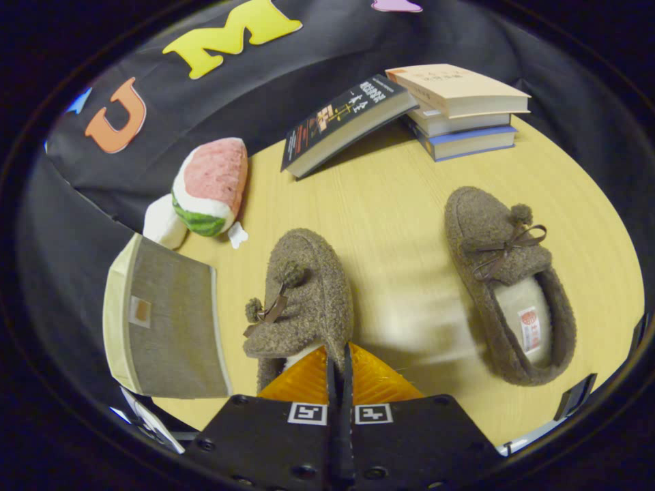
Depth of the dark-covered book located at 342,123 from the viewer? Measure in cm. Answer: 29.7
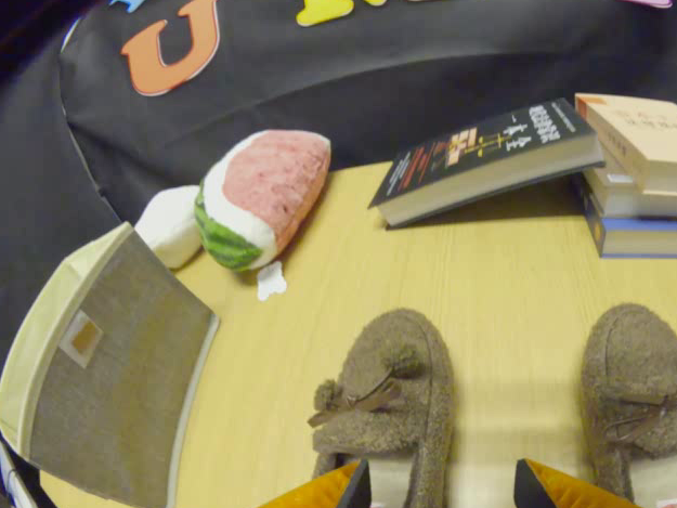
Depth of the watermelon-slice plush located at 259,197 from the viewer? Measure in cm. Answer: 41.8
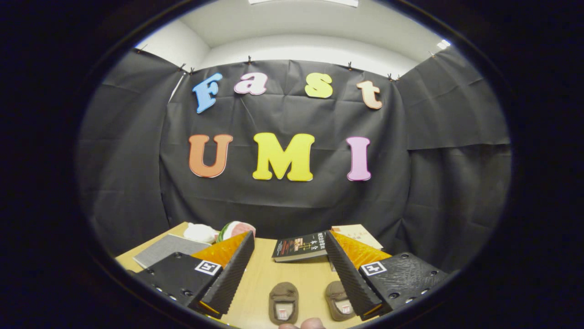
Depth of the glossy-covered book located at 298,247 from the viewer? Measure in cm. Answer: 52.9
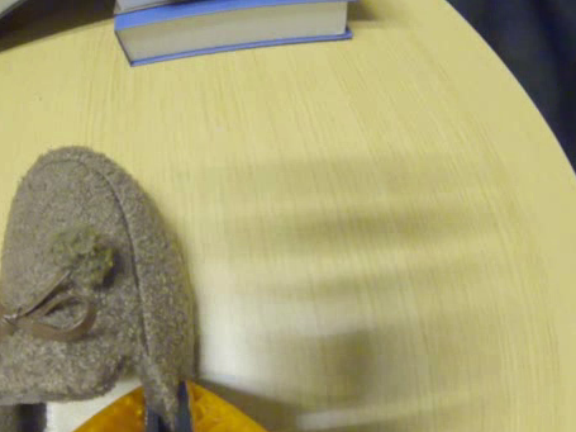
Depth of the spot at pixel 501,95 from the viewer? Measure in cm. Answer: 26.2
